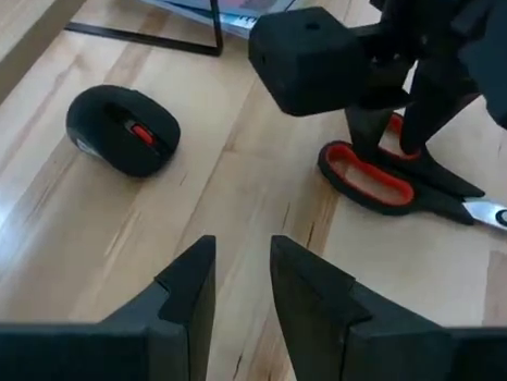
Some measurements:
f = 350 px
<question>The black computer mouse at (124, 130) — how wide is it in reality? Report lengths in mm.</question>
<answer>About 58 mm across.</answer>
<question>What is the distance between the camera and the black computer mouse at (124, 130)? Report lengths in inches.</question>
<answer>Around 10.4 in.</answer>
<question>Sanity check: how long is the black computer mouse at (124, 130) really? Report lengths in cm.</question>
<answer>I make the black computer mouse at (124, 130) about 9.1 cm.</answer>
